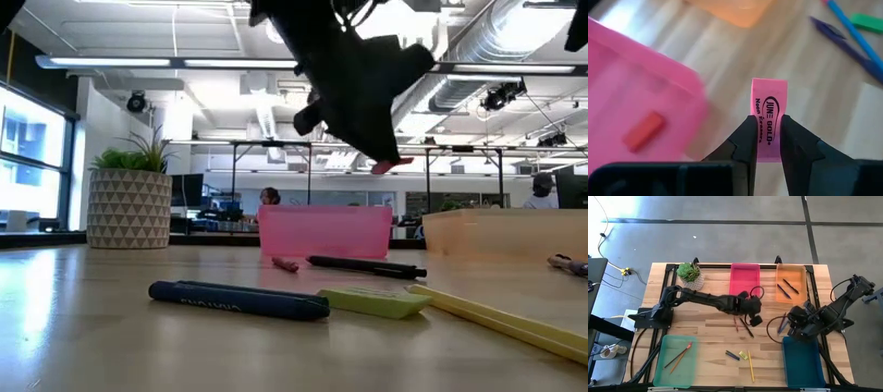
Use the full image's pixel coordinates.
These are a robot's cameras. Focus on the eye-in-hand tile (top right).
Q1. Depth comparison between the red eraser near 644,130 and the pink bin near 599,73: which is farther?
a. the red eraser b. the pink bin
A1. b

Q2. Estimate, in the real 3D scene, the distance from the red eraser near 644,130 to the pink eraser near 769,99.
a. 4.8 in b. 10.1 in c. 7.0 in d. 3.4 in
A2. c

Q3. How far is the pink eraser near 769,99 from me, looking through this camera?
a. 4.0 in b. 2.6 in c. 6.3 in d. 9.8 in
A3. a

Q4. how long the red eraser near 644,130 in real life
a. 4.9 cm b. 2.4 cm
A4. a

